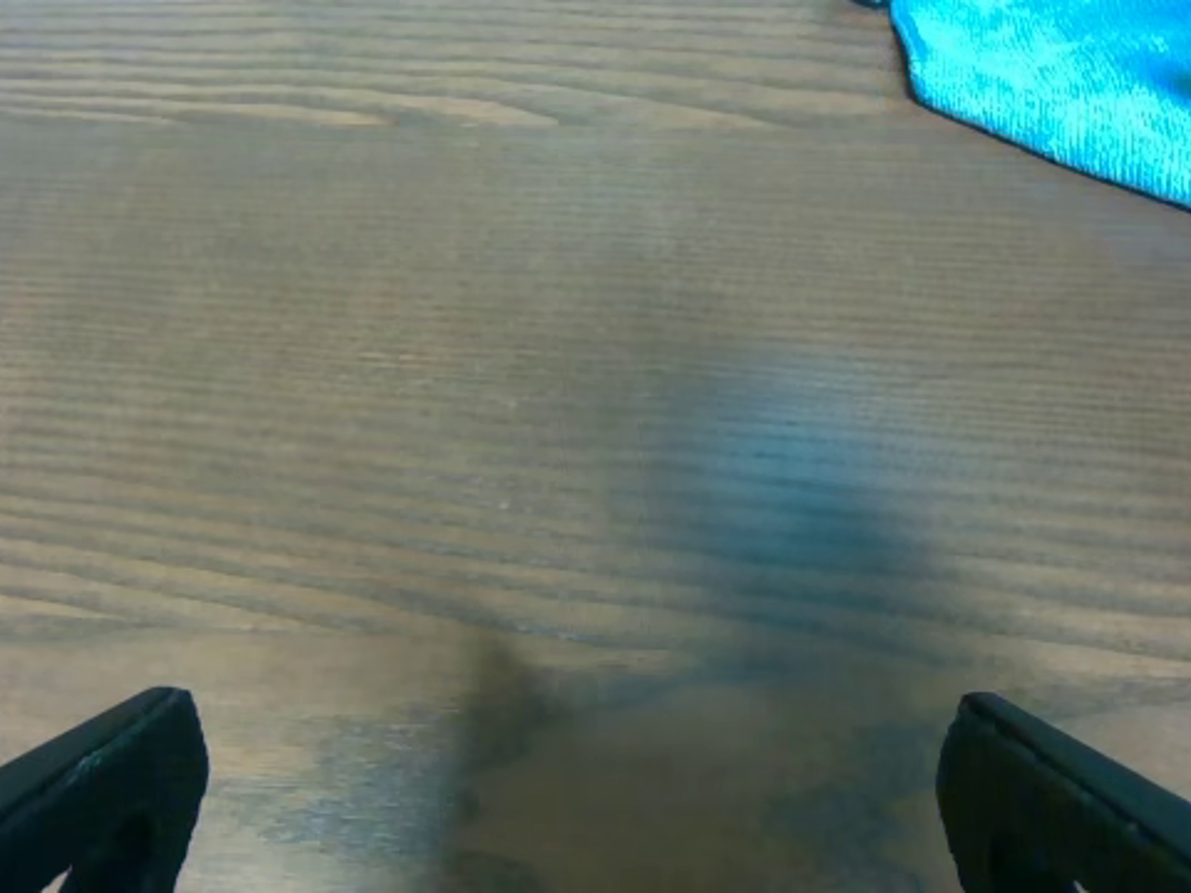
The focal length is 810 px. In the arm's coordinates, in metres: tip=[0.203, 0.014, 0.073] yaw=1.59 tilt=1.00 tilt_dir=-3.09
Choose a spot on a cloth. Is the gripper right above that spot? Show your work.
Cloth: pixel (1179, 97)
Going straight down, the gripper lands at: (578, 818)
Error right in the picture ≈ 0.196 m
Error up in the picture ≈ 0.214 m
Picture right, in the arm's axes = (cos(yaw), sin(yaw)) = (cos(1.59), sin(1.59)) = (-0.019, 1.000)
Picture up, in the arm's axes = (-sin(yaw), cos(yaw)) = (-1.000, -0.019)
Move = error right × picture right + error up × picture up = 0.196 × (-0.019, 1.000) + 0.214 × (-1.000, -0.019) = (-0.218, 0.192) m
Goal = tip + move = (0.203, 0.014) + (-0.218, 0.192) = (-0.015, 0.206) m
Length of the move = √((-0.218)² + 0.192²) = 0.290 m
Lined up (within 0.02 m)? 0.290 ≥ 0.02, so no
